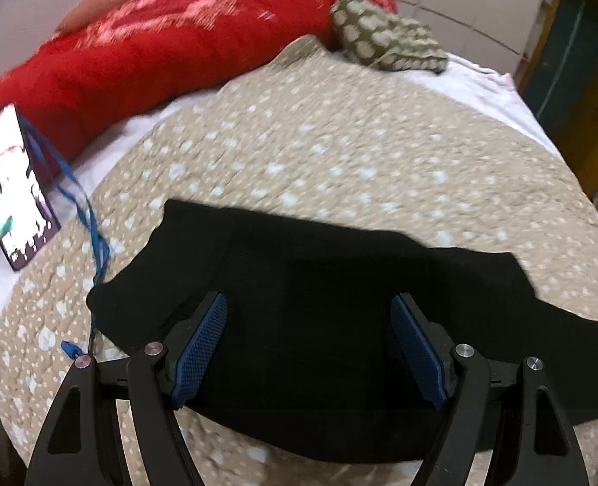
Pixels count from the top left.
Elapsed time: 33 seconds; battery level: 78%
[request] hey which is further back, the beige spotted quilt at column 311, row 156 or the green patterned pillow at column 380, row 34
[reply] the green patterned pillow
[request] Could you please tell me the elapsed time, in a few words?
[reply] 33 seconds
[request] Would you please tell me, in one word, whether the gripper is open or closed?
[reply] Open
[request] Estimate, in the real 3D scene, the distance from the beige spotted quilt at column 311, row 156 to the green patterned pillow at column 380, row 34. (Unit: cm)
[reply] 44.1 centimetres
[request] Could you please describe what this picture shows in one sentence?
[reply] A gripper with two jaws is held over a bed where a piece of black fabric lies on a beige spotted cover, with red bedding and a green patterned cushion behind it.
